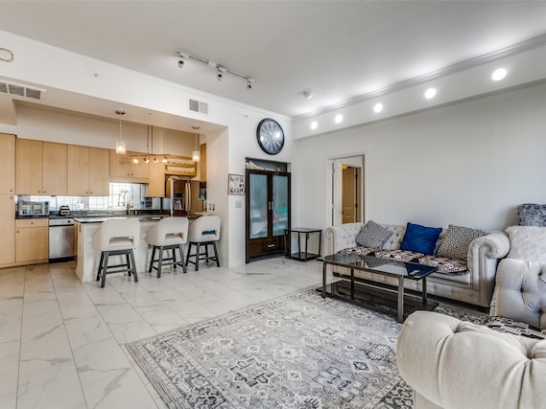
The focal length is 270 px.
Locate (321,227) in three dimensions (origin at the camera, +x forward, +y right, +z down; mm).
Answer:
(5866, 1054, 495)

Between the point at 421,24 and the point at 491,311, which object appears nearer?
the point at 491,311

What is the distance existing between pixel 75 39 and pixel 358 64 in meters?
3.43

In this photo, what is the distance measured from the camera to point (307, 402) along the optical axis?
1.65 meters

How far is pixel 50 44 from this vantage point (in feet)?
10.6

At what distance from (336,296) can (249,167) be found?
3180 mm

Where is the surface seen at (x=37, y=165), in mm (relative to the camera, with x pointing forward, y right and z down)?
(5403, -4586, -768)

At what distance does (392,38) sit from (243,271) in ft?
13.0

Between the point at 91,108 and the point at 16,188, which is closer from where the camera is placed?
the point at 91,108

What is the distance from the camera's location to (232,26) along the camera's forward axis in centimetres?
289

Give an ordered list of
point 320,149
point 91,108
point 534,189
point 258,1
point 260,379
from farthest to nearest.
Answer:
1. point 320,149
2. point 91,108
3. point 534,189
4. point 258,1
5. point 260,379

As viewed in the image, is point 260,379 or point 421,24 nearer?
point 260,379

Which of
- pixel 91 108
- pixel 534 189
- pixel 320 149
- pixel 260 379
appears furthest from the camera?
pixel 320 149

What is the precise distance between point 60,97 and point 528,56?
5664 mm

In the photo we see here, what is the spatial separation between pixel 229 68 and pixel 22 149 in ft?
14.7

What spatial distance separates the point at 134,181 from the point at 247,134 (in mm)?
3167

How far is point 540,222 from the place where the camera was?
3086mm

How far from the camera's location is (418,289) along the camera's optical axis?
340cm

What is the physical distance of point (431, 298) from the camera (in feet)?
11.4

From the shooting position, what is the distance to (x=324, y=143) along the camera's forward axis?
5.79m

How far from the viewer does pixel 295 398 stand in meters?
1.68

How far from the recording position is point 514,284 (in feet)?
6.14

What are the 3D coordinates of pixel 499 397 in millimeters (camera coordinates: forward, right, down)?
(649, 543, 462)
